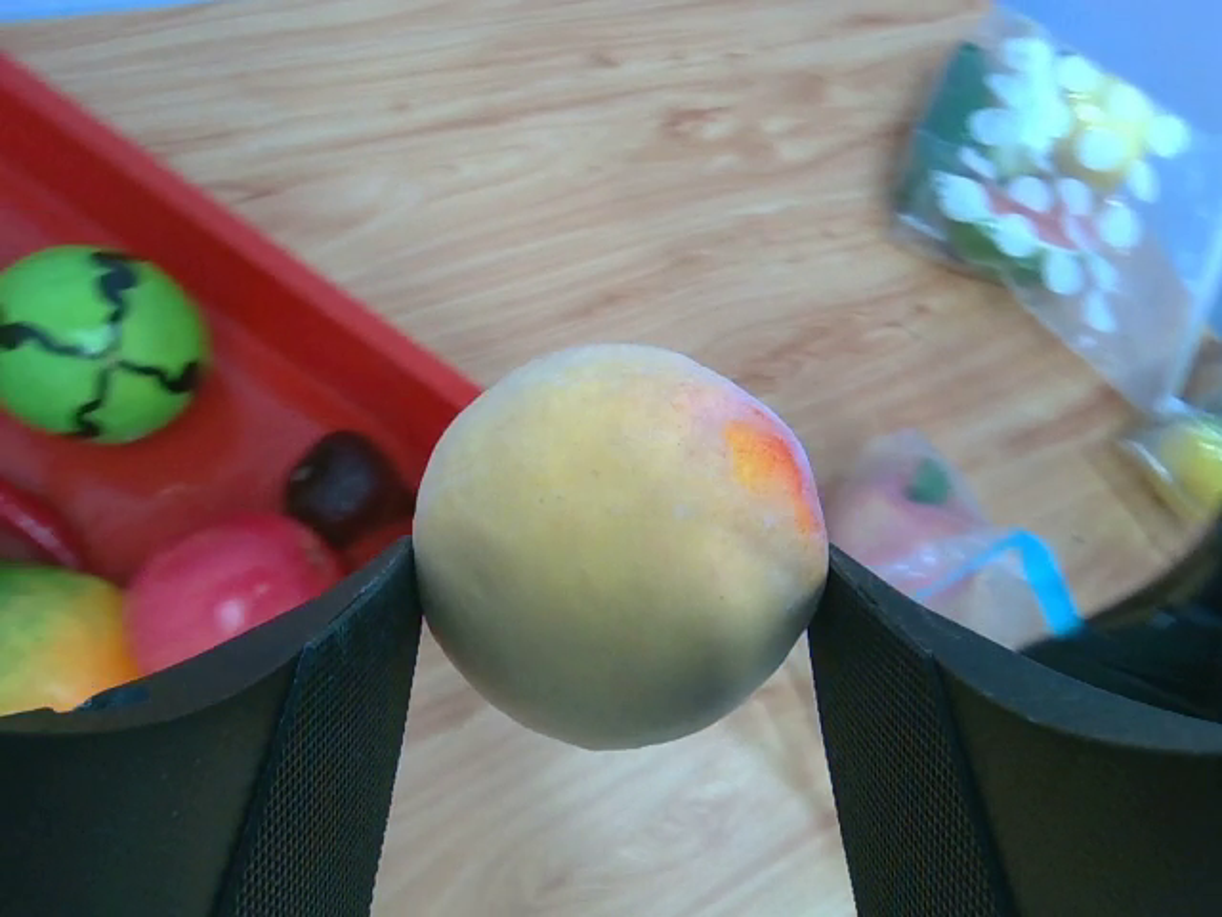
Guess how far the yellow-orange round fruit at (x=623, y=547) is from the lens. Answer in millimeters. Approximately 111 mm.
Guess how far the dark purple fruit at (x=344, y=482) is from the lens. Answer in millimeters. Approximately 329 mm.
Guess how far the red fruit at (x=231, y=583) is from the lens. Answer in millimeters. Approximately 276 mm.
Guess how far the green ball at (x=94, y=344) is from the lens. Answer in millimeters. Approximately 283 mm.
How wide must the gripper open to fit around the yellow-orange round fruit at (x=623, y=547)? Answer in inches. Just about 2.7 in.
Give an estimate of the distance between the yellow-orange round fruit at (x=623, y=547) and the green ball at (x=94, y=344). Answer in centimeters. 27.3 cm
